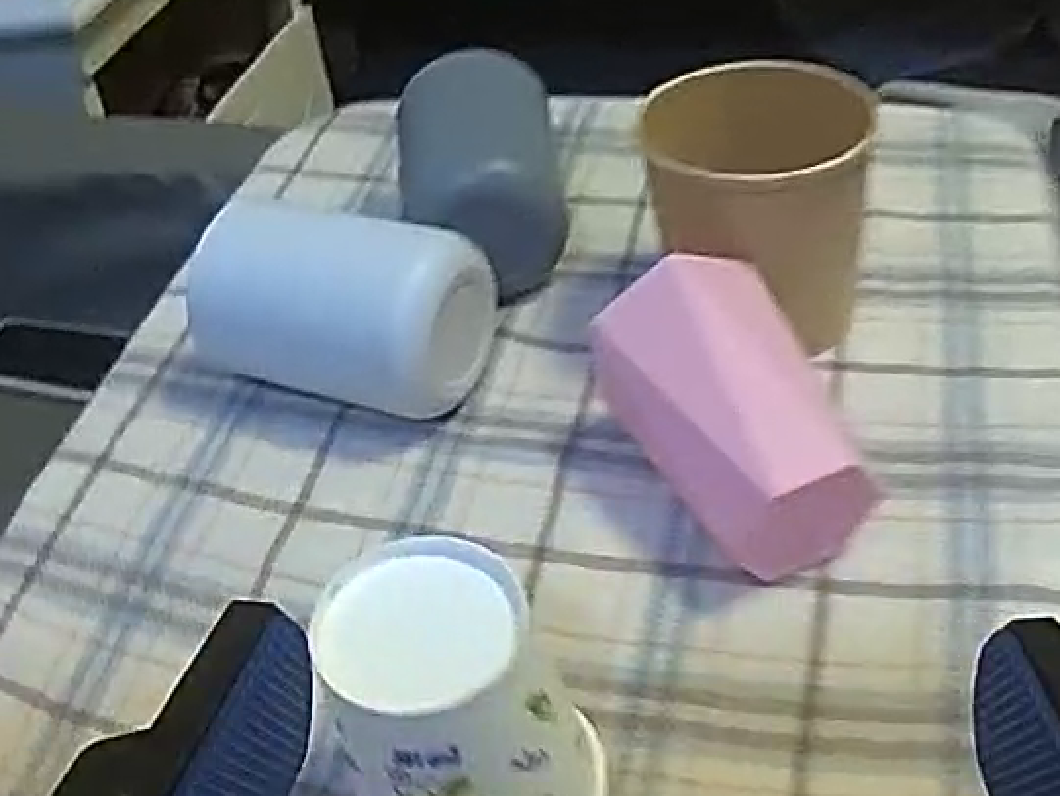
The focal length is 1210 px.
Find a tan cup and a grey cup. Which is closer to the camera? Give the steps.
Tan cup: at (761, 197), depth ≈ 40.3 cm
Grey cup: at (482, 167), depth ≈ 46.6 cm
Depths: 40.3 < 46.6
Closer to the camera: tan cup
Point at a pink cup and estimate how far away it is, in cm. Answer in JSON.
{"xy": [737, 438], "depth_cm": 35.5}
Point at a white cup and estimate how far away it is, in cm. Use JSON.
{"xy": [345, 304], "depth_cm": 41.2}
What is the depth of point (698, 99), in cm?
45.3
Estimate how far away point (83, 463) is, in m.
0.437
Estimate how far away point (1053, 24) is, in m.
1.527
